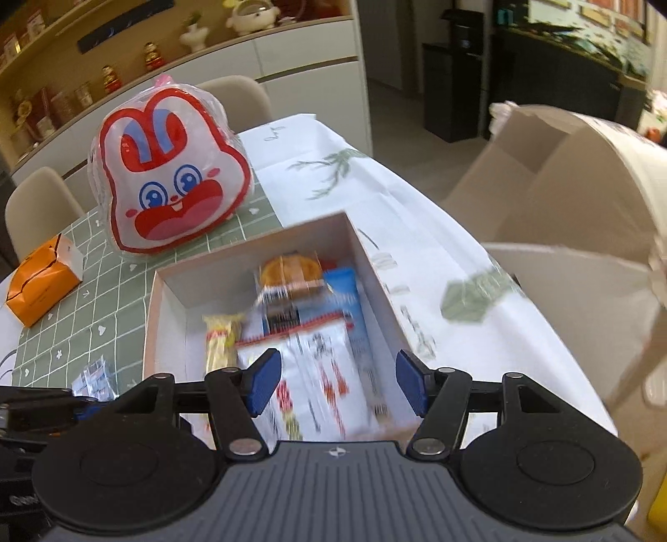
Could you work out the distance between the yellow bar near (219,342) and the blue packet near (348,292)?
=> Around 4.8 inches.
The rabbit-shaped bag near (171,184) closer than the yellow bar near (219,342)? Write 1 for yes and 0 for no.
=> 0
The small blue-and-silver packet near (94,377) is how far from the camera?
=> Somewhere near 10.1 inches.
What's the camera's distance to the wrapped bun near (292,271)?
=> Approximately 10.0 inches.
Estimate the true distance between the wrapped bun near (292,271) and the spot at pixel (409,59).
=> Around 119.3 inches, point to point.
